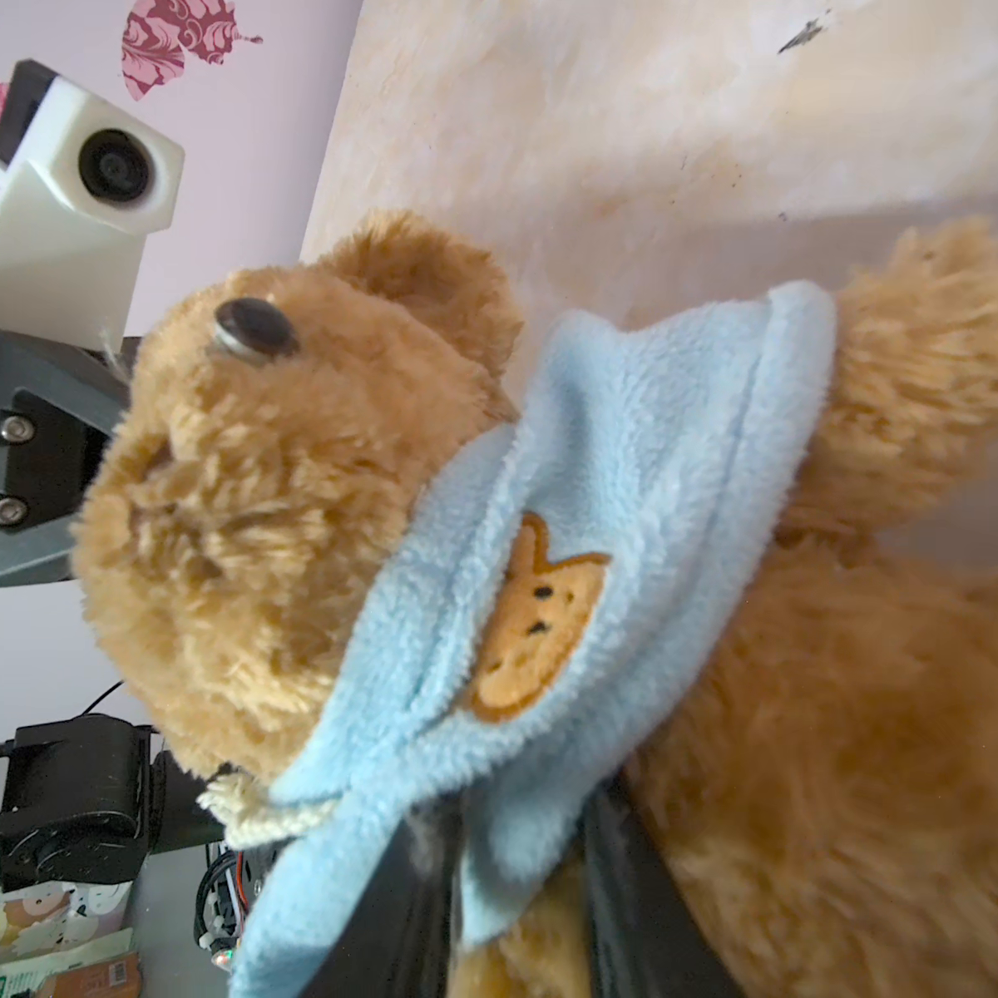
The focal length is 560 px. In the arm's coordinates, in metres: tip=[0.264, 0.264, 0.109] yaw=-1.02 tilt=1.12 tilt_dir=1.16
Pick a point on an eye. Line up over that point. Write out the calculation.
Eye: pixel (256, 334)
Going straight down, the gripper lands at: (506, 793)
Offset right in the image ≈ -0.007 m
Offset up in the image ≈ 0.067 m
Image right, in the arm's axes = (cos(yaw), sin(yaw)) = (cos(-1.02), sin(-1.02)) = (0.523, -0.852)
Image up, in the arm's axes = (-sin(yaw), cos(yaw)) = (0.852, 0.523)
Move = offset right · image right + offset up · image up = -0.007 · (0.523, -0.852) + 0.067 · (0.852, 0.523) = (0.053, 0.041) m
New position = tip + move = (0.264, 0.264) + (0.053, 0.041) = (0.317, 0.305) m
Length of the move = √(0.053² + 0.041²) = 0.067 m
Lined up before the move (within 0.02 m)? 0.067 ≥ 0.02, so no
